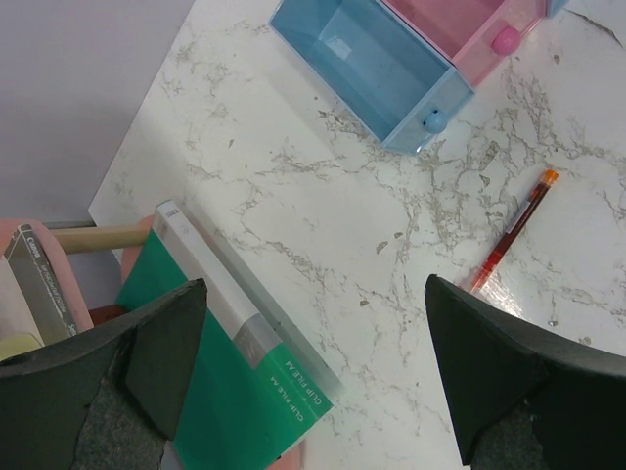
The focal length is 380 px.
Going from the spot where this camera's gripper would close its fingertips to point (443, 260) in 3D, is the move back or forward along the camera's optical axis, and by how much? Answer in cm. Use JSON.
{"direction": "forward", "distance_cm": 20.3}

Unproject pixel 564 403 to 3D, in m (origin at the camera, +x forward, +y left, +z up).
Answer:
(0.064, -0.041, -0.028)

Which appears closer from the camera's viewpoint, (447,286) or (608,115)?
(447,286)

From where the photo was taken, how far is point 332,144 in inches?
15.79

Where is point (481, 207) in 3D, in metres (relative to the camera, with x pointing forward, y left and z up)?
(0.332, -0.142, 0.025)

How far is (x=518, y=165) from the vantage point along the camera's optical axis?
1.034 feet

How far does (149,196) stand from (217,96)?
0.186m

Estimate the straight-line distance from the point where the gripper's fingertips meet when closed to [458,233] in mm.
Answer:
233

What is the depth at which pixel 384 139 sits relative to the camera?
0.308 m

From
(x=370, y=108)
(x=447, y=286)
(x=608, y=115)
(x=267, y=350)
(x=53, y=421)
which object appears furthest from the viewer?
(x=267, y=350)

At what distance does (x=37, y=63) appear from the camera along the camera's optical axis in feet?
1.400

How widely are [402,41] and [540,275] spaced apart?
23.9 centimetres

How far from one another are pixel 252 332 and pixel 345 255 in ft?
0.427

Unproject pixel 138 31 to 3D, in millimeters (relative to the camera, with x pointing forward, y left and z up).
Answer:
(472, 224, 254)

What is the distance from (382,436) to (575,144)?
0.325 metres

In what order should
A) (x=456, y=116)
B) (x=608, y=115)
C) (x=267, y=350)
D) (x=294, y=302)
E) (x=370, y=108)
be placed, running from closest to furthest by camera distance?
(x=608, y=115) < (x=456, y=116) < (x=370, y=108) < (x=267, y=350) < (x=294, y=302)

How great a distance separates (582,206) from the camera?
0.295 meters

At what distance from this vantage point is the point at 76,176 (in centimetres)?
57.6

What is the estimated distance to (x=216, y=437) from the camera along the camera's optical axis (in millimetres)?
460

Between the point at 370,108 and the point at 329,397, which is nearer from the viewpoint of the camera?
the point at 370,108

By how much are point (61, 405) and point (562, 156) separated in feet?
1.133

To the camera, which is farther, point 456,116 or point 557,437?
point 456,116

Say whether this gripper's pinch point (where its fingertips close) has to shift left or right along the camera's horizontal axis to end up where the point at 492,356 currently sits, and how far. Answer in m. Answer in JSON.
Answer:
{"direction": "right", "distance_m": 0.043}

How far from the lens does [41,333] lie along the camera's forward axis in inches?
12.79

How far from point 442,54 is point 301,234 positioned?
22.9 centimetres

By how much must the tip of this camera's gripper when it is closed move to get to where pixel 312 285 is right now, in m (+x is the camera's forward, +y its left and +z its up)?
(0.276, 0.005, -0.036)

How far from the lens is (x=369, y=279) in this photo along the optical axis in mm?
391
